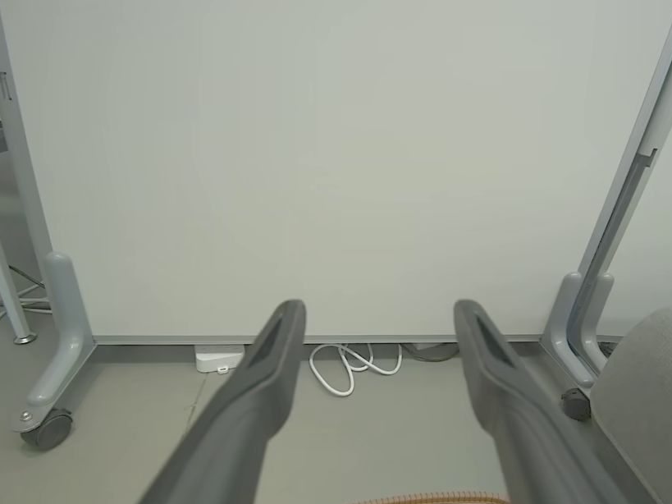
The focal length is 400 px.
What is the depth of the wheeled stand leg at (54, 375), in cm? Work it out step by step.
True size ≈ 27.8 cm
Edge pixels: (40, 449), (75, 276)
Size in the image = √((75 - 40)² + (449 - 276)²) = 177 px
Distance from the camera = focal length × true size / size in the image = 400 × 27.8 / 177 = 62.8 cm
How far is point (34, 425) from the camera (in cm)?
57.1
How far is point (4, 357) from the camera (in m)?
0.75
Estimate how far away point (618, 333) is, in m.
0.97
